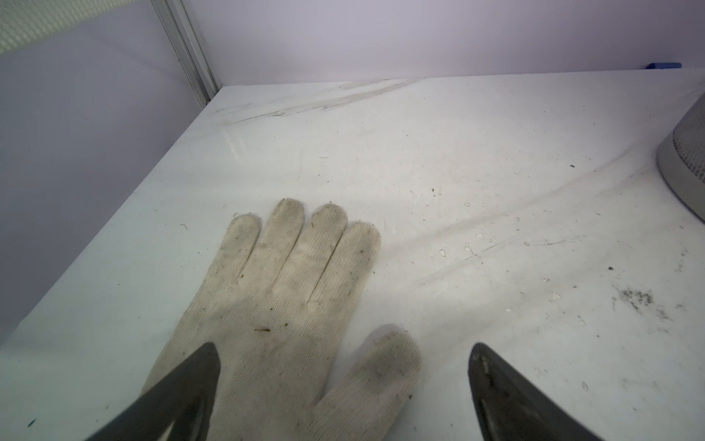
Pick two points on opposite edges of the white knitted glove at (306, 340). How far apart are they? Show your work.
Real size ≈ 14.6 cm
Edges: (202, 284), (408, 396)
Size in the image = √((408 - 202)² + (396 - 284)²) = 234 px
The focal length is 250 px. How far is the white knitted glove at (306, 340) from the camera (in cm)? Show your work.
Distance from the camera = focal length · real size / size in the image = 250 · 14.6 / 234 = 15.6 cm
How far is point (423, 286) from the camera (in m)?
0.17
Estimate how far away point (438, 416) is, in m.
0.12
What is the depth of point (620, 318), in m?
0.14
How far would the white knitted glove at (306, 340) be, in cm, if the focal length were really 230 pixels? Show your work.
Distance from the camera = focal length · real size / size in the image = 230 · 14.6 / 234 = 14.4 cm
